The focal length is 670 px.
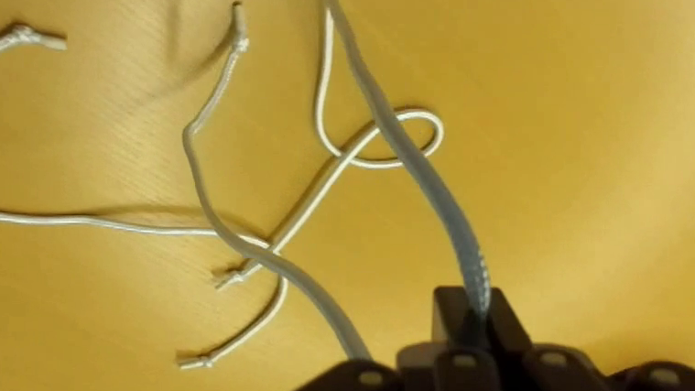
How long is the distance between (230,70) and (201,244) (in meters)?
0.146

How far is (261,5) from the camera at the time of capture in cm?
44.5

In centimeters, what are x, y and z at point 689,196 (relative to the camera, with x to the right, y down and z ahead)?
(34.2, 0.1, 67.3)

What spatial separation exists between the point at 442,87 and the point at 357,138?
76 mm

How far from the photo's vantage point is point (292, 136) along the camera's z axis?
503 mm

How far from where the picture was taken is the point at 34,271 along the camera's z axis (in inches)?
19.61

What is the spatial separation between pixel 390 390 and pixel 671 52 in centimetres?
53.7

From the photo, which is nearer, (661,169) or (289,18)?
(289,18)

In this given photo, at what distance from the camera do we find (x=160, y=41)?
0.438 meters

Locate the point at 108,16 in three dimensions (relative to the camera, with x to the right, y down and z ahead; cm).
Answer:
(-14.6, -10.9, 42.0)

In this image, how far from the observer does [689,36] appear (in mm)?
559

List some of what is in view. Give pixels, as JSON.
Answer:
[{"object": "white rope", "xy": [434, 185]}]

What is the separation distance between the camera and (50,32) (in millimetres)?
416

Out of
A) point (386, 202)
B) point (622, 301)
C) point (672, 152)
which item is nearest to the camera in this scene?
point (386, 202)

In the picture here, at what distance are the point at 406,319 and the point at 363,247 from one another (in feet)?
0.355

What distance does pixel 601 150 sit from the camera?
0.602 metres

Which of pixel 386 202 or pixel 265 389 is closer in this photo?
pixel 386 202

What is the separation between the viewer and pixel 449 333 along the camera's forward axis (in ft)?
0.462
